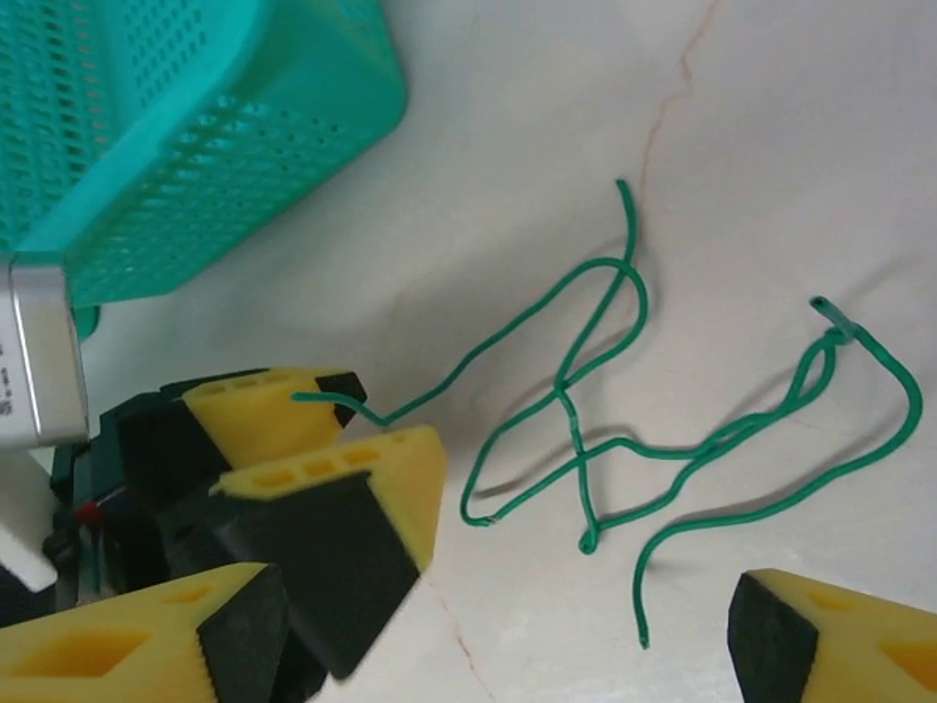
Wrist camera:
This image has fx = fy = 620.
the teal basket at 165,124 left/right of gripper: Left.
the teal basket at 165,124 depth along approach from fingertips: 5 inches.
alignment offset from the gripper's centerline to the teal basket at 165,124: 4 inches left and 2 inches up.
